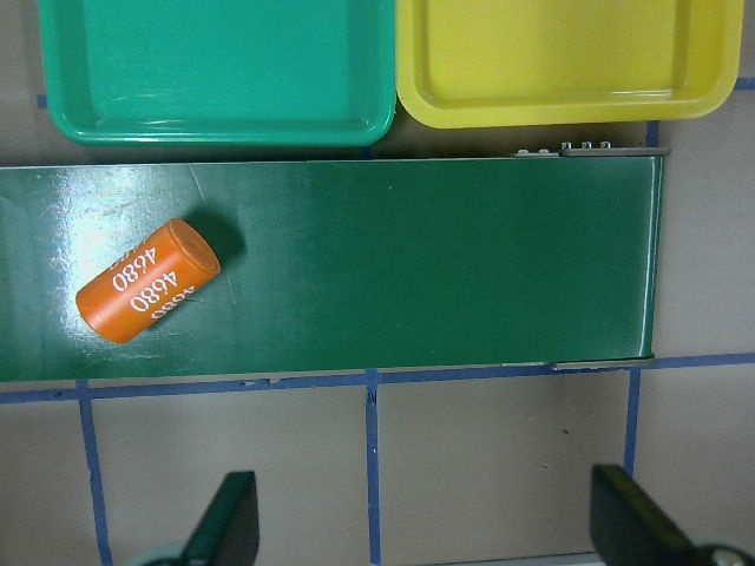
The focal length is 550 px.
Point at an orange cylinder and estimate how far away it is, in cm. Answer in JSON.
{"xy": [174, 262], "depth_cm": 35.0}
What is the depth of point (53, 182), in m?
0.363
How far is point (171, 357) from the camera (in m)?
0.391
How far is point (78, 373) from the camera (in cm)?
38.9
